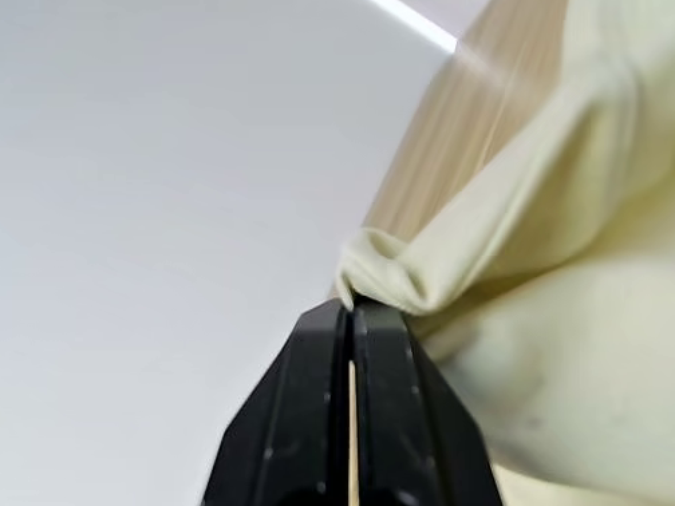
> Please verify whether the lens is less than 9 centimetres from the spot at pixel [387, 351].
Yes.
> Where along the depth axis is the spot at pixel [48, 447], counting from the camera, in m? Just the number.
0.444
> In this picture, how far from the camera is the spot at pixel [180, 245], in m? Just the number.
0.557
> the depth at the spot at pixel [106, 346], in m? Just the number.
0.492
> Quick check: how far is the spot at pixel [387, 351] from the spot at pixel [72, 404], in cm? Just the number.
52.6
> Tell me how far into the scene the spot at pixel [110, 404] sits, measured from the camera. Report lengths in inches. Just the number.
18.8
